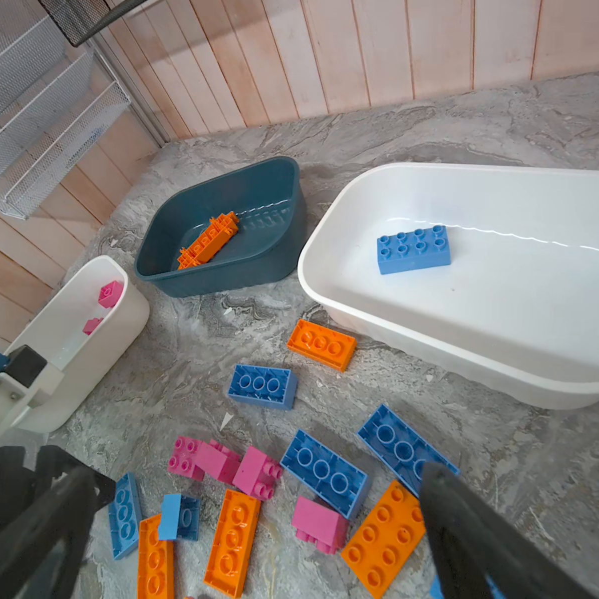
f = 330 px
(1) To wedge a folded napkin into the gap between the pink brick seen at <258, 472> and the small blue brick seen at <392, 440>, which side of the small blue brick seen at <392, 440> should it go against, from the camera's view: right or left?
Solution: left
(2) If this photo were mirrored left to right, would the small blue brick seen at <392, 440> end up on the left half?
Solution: yes
